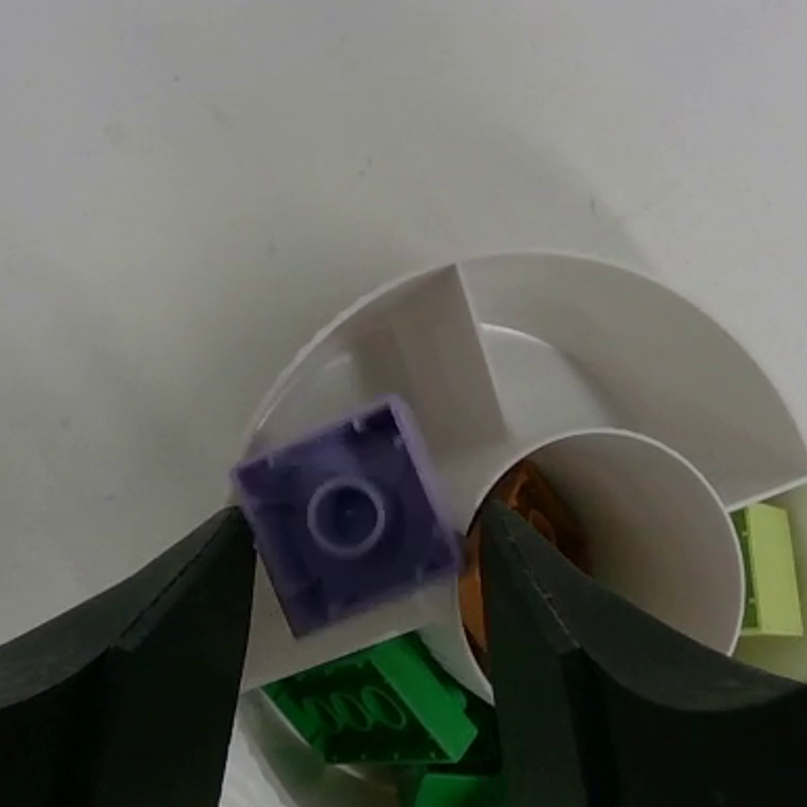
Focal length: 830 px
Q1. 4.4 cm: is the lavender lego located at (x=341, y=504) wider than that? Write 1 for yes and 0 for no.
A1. 0

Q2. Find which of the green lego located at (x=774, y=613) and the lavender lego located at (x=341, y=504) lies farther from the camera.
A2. the green lego

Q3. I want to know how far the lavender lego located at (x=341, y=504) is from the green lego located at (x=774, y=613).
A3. 12.0 cm

